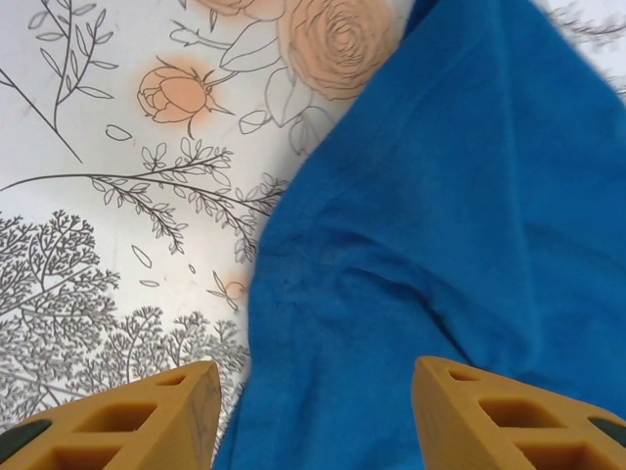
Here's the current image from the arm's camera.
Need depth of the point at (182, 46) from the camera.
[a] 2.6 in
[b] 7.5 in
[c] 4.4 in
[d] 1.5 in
[c]
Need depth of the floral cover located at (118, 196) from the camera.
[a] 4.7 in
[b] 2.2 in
[a]
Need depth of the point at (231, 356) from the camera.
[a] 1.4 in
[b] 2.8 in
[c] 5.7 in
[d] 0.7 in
[c]
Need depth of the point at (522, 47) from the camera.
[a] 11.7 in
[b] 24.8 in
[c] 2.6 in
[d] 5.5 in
[d]
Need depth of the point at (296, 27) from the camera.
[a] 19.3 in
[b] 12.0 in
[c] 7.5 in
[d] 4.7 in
[d]
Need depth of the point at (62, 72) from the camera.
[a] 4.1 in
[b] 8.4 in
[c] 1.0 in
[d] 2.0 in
[a]
